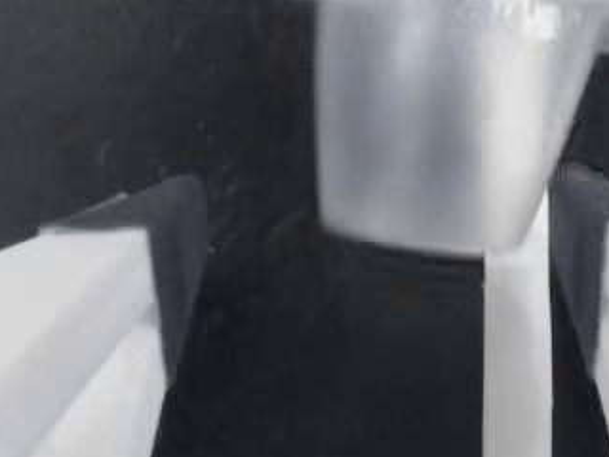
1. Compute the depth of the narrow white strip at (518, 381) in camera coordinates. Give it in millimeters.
Approximately 157 mm.
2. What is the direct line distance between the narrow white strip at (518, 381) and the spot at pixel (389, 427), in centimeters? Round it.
~2 cm
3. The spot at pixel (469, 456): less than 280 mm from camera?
yes
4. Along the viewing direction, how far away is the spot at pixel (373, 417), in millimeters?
It's about 157 mm away.
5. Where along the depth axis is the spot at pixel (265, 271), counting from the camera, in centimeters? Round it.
I'd say 17 cm.
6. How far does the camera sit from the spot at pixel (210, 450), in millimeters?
Depth: 158 mm.
